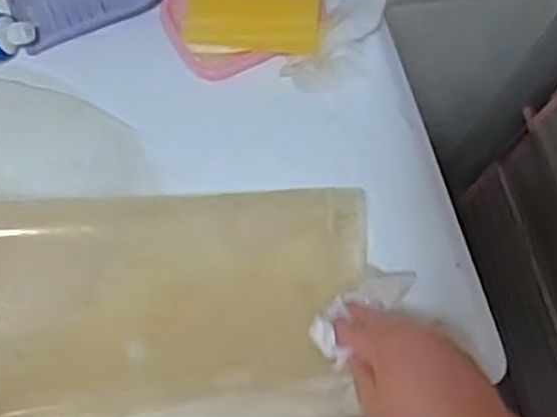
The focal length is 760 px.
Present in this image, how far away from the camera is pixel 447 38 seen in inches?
36.93

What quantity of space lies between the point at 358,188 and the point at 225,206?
107 mm

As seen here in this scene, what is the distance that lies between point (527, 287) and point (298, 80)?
0.56m

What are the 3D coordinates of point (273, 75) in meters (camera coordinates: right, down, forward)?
(-0.004, -0.110, 0.631)

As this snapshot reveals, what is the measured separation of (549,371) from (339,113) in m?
0.58

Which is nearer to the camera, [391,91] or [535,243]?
[391,91]

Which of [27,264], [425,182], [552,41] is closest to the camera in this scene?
[27,264]

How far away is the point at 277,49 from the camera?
2.063 ft

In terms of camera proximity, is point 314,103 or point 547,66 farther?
point 547,66

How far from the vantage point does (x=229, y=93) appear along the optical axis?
0.64m

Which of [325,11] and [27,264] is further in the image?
[325,11]

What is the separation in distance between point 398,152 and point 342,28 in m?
0.11

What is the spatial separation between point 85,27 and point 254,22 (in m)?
0.14

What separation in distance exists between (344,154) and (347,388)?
0.629 feet

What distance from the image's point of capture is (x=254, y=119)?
630 mm

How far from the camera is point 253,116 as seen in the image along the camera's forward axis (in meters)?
0.63

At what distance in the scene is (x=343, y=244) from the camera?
561mm

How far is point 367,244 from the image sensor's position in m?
0.57

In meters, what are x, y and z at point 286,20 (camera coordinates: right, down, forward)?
(0.006, -0.155, 0.629)

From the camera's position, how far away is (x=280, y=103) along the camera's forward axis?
0.63 metres

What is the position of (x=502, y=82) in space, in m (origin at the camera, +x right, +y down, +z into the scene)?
(0.277, -0.156, 0.952)

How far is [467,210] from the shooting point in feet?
3.69

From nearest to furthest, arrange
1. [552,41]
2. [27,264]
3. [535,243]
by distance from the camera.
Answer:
1. [27,264]
2. [552,41]
3. [535,243]
